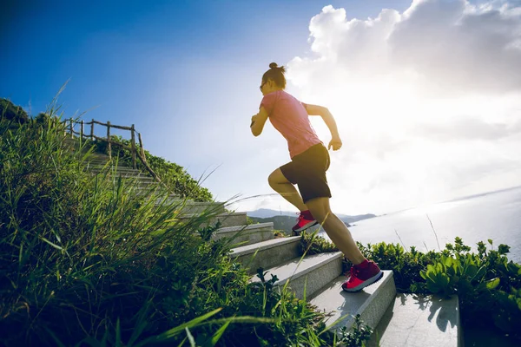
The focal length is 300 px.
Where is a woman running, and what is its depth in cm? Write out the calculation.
Location: (307, 170)
Edge pixels: (269, 64), (358, 290)
Span in pixels = √((358 - 269)² + (290 - 64)²) = 243 px
Actual span ≈ 155.3 cm
Distance = focal length × actual span / span in pixels = 300 × 155.3 / 243 = 191.7 cm
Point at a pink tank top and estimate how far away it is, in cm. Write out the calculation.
Location: (290, 121)
Edge pixels: (271, 93), (308, 147)
Span in pixels = √((308 - 271)² + (147 - 93)²) = 65 px
Actual span ≈ 44.2 cm
Distance = focal length × actual span / span in pixels = 300 × 44.2 / 65 = 204.0 cm
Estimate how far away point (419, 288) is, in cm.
194.0
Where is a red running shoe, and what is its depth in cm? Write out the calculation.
Location: (362, 277)
Edge pixels: (342, 288), (379, 268)
Span in pixels = √((379 - 342)² + (288 - 268)²) = 42 px
Actual span ≈ 23.9 cm
Distance = focal length × actual span / span in pixels = 300 × 23.9 / 42 = 170.7 cm
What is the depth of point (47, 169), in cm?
123.4
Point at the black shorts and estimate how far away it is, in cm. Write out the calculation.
Location: (309, 173)
Edge pixels: (309, 147), (310, 199)
Span in pixels = √((310 - 309)² + (199 - 147)²) = 52 px
Actual span ≈ 31.9 cm
Distance = focal length × actual span / span in pixels = 300 × 31.9 / 52 = 184.0 cm
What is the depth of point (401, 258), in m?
2.218
